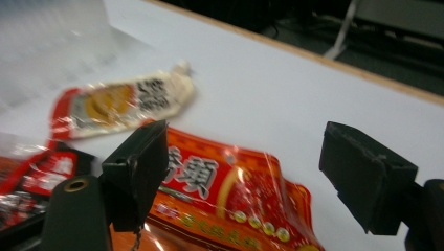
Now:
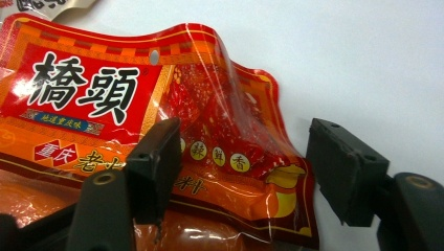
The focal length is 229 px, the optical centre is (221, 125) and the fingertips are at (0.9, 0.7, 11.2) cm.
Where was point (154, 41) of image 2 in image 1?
[234, 151]
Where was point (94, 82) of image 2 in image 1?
[187, 166]
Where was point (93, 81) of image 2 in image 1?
[187, 165]
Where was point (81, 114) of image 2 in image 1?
[180, 188]
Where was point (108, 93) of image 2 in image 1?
[196, 175]
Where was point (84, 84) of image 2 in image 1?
[180, 166]
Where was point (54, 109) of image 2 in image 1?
[162, 183]
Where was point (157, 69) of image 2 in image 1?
[230, 166]
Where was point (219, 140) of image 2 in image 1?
[272, 219]
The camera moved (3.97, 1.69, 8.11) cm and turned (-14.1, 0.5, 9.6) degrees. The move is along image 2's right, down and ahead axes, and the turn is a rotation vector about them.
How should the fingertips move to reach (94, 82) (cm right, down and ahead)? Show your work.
Match in image 1: (187, 166)
Lens distortion: small
With the camera's turn undone = (187, 166) rotated by (14.1, -0.5, -9.6) degrees = (188, 115)
Shift in x = 188 − 94 = 94 px
Pixels from centre = 188 − 221 = -33 px
Depth = (focal length × move right − pixels from centre × move ahead) ÷ shift = (229 × 3.97 − (-33) × 8.11) ÷ 94 = (909.13 − (-267.63)) ÷ 94 = 1176.76 ÷ 94 = 12.5 cm
Right of the camera = (x − centre x) × depth ÷ focal length = (94 − 221) × 12.5 ÷ 229 = -6.9 cm
Down from the camera = (y − centre y) × depth ÷ focal length = (82 − 125) × 12.5 ÷ 229 = -2.3 cm
From the fingertips = (right, down, depth) − fingertips = (-6.9, -2.3, 12.5) − (0.9, 0.7, 11.2) = (-7.8, -3.0, 1.3) cm
Would the fingertips close on that exact spot? no
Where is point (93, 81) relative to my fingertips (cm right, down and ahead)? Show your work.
Match in image 1: (187, 165)
Lens distortion: small
With the camera's turn undone = (187, 165) rotated by (14.1, -0.5, -9.6) degrees = (188, 114)
Shift in x = 188 − 93 = 95 px
Pixels from centre = 188 − 221 = -33 px
Depth = (focal length × move right − pixels from centre × move ahead) ÷ shift = (229 × 3.97 − (-33) × 8.11) ÷ 95 = (909.13 − (-267.63)) ÷ 95 = 1176.76 ÷ 95 = 12.4 cm
Right of the camera = (x − centre x) × depth ÷ focal length = (93 − 221) × 12.4 ÷ 229 = -6.9 cm
Down from the camera = (y − centre y) × depth ÷ focal length = (81 − 125) × 12.4 ÷ 229 = -2.4 cm
From the fingertips = (right, down, depth) − fingertips = (-6.9, -2.4, 12.4) − (0.9, 0.7, 11.2) = (-7.8, -3.1, 1.2) cm
Would the fingertips close on that exact spot? no
